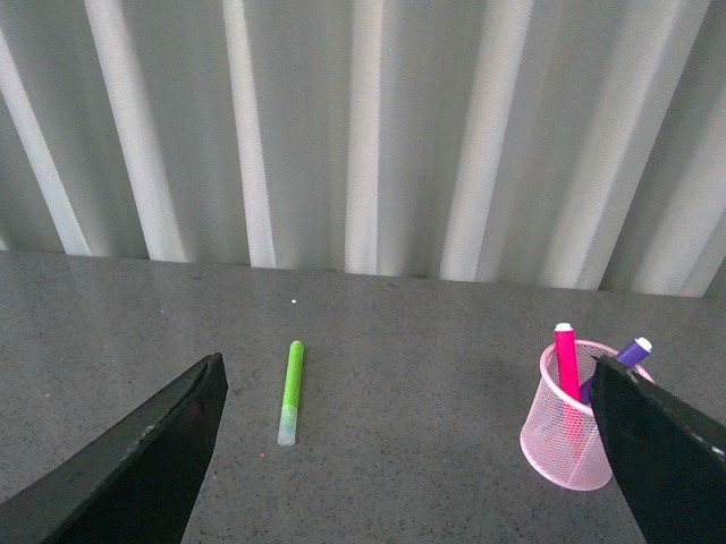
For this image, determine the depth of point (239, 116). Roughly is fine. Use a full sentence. The estimated depth of point (239, 116) from the camera is 0.56 m.
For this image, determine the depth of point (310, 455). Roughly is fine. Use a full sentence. The estimated depth of point (310, 455) from the camera is 0.40 m.
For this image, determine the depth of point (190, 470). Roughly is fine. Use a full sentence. The estimated depth of point (190, 470) from the camera is 0.08 m.
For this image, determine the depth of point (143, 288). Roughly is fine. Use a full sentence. The estimated depth of point (143, 288) from the camera is 0.63 m.
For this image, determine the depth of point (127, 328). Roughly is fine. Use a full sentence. The estimated depth of point (127, 328) from the camera is 0.55 m.
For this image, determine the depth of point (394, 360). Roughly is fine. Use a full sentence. The estimated depth of point (394, 360) from the camera is 0.52 m.
